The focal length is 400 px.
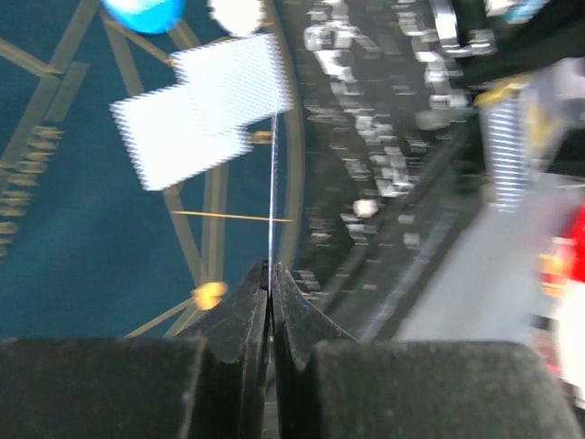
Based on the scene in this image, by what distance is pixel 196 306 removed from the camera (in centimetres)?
31.2

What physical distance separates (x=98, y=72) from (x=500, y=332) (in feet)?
2.528

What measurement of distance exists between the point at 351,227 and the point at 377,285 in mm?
93

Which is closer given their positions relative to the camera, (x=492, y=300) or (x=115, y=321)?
(x=115, y=321)

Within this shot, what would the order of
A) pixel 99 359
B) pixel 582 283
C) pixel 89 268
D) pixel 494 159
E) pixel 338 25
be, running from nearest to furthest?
pixel 99 359, pixel 494 159, pixel 89 268, pixel 338 25, pixel 582 283

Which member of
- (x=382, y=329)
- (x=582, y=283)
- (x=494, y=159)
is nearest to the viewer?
(x=494, y=159)

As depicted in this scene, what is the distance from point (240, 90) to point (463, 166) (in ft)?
1.250

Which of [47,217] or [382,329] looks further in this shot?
[382,329]

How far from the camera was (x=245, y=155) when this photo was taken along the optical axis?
32.4 cm

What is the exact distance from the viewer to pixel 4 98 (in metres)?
0.214

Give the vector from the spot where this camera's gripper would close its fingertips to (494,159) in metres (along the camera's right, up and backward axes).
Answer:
(0.121, 0.052, -0.075)

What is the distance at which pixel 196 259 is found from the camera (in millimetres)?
307

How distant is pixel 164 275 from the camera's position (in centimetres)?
29.1

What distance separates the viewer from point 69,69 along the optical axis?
0.765 feet

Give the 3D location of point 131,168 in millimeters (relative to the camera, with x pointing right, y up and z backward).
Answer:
(-110, 35, -265)

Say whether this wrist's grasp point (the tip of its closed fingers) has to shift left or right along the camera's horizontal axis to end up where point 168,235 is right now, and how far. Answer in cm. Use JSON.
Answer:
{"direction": "left", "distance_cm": 8.3}

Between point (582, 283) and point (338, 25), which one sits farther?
point (582, 283)

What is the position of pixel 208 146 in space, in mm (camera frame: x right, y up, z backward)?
(-64, 56, -301)

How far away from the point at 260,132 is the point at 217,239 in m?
0.096

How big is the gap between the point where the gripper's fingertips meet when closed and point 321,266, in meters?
0.263

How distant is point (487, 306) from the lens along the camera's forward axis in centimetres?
68.7

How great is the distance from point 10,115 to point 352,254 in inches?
13.08

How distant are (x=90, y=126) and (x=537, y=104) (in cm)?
27.9

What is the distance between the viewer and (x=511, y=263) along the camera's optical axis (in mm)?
730

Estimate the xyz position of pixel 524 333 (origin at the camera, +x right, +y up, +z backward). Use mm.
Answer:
(475, -233, -822)

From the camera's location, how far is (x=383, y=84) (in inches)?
17.10

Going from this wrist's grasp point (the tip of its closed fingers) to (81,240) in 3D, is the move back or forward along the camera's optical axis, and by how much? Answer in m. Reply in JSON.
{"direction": "forward", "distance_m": 0.101}
